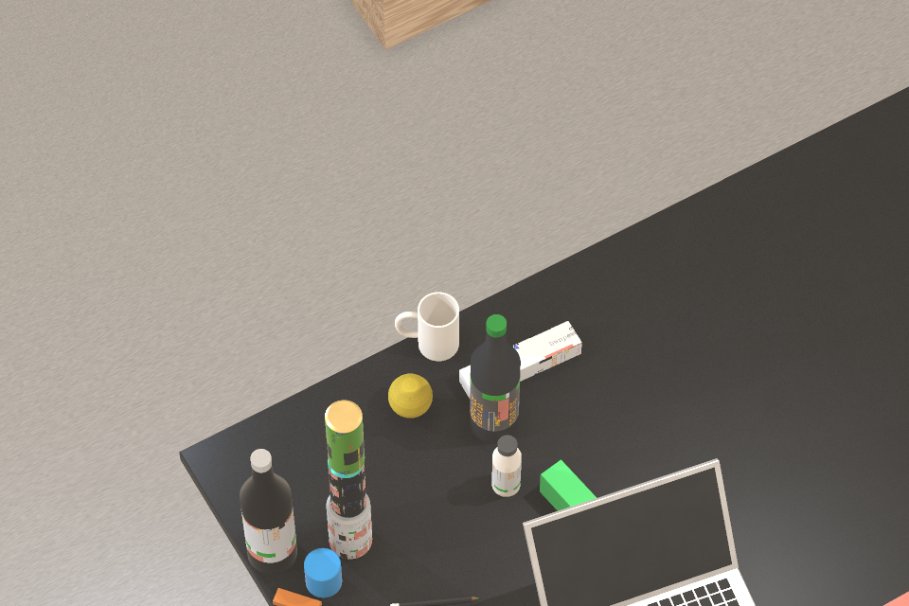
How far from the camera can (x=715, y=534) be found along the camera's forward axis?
4.264m

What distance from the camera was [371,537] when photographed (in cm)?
431.4

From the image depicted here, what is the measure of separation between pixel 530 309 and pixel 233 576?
0.954 m

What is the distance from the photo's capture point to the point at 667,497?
4215 mm

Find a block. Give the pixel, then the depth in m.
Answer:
(294, 599), 4.271 m

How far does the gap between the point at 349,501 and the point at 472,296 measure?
1.371 metres

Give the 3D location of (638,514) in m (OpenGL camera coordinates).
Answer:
(0.273, -0.314, -4.212)

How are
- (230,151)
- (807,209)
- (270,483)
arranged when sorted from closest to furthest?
(270,483) < (807,209) < (230,151)

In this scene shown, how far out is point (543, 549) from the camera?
4.186 m

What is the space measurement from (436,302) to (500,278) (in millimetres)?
1055

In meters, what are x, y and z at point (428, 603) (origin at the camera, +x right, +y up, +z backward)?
(-0.039, -0.453, -4.275)

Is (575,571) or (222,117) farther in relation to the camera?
(222,117)

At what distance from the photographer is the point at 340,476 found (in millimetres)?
4109

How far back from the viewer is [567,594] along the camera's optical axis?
4228 millimetres

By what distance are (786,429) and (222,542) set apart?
124.9 cm

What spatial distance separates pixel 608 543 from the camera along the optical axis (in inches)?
165.96

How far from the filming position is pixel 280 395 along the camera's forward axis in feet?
17.654

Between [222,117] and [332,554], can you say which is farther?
[222,117]

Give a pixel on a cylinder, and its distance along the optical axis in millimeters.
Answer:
(323, 572), 4243 millimeters
